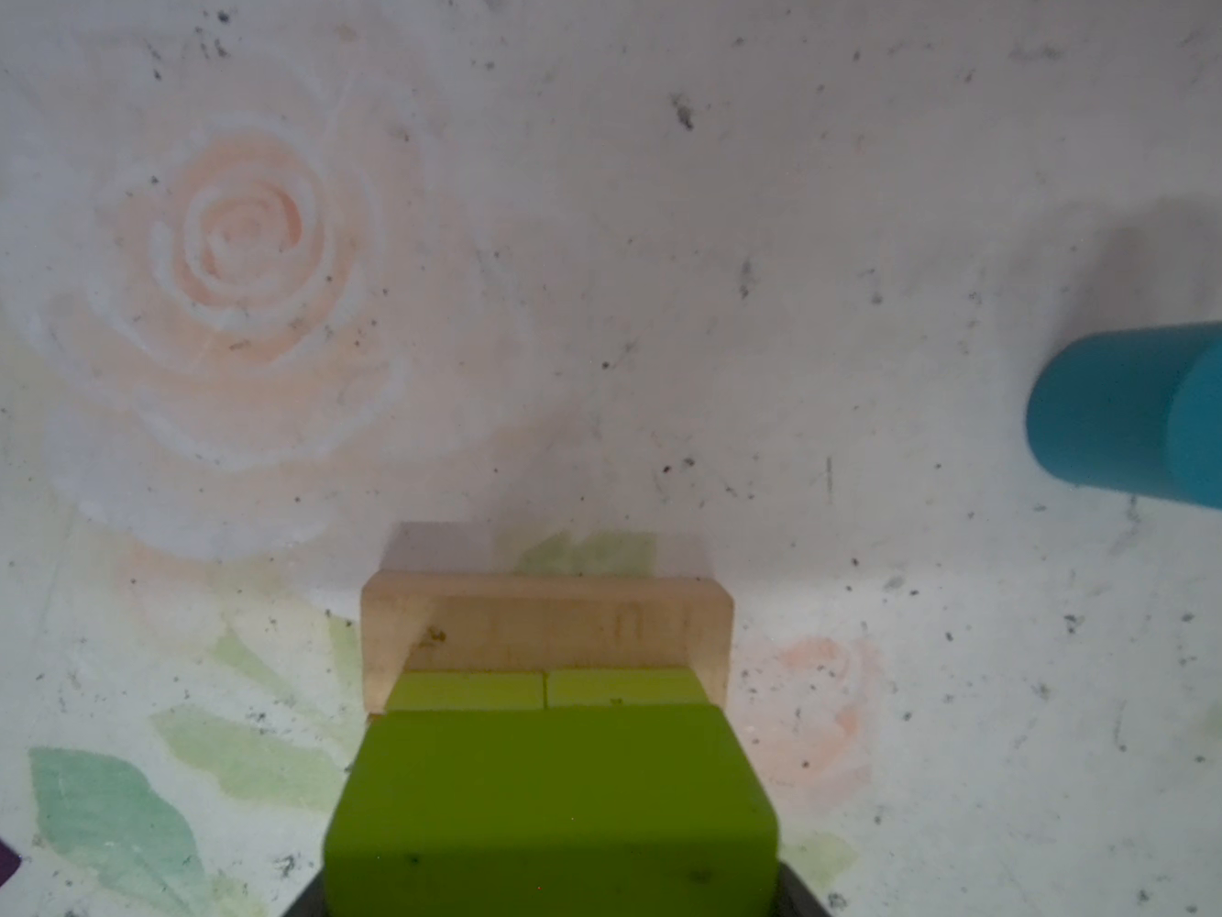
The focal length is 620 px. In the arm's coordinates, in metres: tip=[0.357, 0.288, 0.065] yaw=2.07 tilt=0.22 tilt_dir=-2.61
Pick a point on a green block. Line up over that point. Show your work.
Green block: at (575, 687)
Going straight down, the gripper lands at: (547, 900)
Offset right in the picture ≈ 0.005 m
Offset up in the picture ≈ 0.020 m
Picture right, in the arm's axes = (cos(yaw), sin(yaw)) = (cos(2.07), sin(2.07)) = (-0.479, 0.878)
Picture up, in the arm's axes = (-sin(yaw), cos(yaw)) = (-0.878, -0.479)
Move = offset right × picture right + offset up × picture up = 0.005 × (-0.479, 0.878) + 0.020 × (-0.878, -0.479) = (-0.020, -0.005) m
Goal = tip + move = (0.357, 0.288) + (-0.020, -0.005) = (0.337, 0.283) m
Distance to move = √((-0.020)² + (-0.005)²) = 0.021 m
Lined up already (within 0.02 m)? 0.021 ≥ 0.02, so no
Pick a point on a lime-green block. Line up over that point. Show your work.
Lime-green block: at (550, 855)
Going straight down, the gripper lands at: (547, 900)
Offset right in the picture ≈ 0.001 m
Offset up in the picture ≈ 0.016 m
Picture right, in the arm's axes = (cos(yaw), sin(yaw)) = (cos(2.07), sin(2.07)) = (-0.479, 0.878)
Picture up, in the arm's axes = (-sin(yaw), cos(yaw)) = (-0.878, -0.479)
Move = offset right × picture right + offset up × picture up = 0.001 × (-0.479, 0.878) + 0.016 × (-0.878, -0.479) = (-0.015, -0.007) m
Goal = tip + move = (0.357, 0.288) + (-0.015, -0.007) = (0.342, 0.281) m
Distance to move = √((-0.015)² + (-0.007)²) = 0.017 m
Lined up already (within 0.02 m)? 0.017 < 0.02, so yes
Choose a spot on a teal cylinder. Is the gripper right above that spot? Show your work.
Teal cylinder: at (1198, 412)
Going straight down, the gripper lands at: (547, 900)
Offset right in the picture ≈ 0.107 m
Offset up in the picture ≈ 0.067 m
Picture right, in the arm's axes = (cos(yaw), sin(yaw)) = (cos(2.07), sin(2.07)) = (-0.479, 0.878)
Picture up, in the arm's axes = (-sin(yaw), cos(yaw)) = (-0.878, -0.479)
Move = offset right × picture right + offset up × picture up = 0.107 × (-0.479, 0.878) + 0.067 × (-0.878, -0.479) = (-0.110, 0.062) m
Goal = tip + move = (0.357, 0.288) + (-0.110, 0.062) = (0.247, 0.350) m
Distance to move = √((-0.110)² + 0.062²) = 0.126 m
Lined up (within 0.02 m)? 0.126 ≥ 0.02, so no
